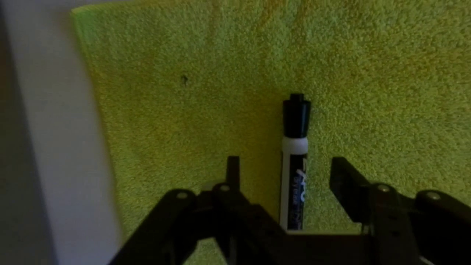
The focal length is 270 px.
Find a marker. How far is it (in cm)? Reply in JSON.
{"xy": [296, 107], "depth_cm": 16.5}
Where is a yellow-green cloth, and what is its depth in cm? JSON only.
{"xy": [198, 63], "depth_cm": 19.1}
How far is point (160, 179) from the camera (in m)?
0.224
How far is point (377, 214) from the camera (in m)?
0.096
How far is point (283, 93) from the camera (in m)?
0.183
